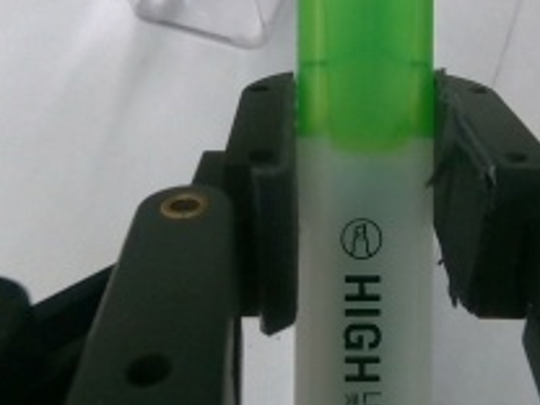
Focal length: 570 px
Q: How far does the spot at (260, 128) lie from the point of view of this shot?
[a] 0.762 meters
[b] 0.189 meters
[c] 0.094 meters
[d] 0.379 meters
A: c
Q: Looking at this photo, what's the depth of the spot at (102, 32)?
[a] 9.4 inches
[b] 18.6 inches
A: a
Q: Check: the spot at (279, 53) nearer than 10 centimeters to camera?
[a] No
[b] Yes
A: a
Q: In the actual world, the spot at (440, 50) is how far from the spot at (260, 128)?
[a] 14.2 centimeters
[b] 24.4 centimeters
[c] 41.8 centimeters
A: a
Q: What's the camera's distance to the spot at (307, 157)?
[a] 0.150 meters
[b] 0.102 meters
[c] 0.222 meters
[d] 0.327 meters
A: b
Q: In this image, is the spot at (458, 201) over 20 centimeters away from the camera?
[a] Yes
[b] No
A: b
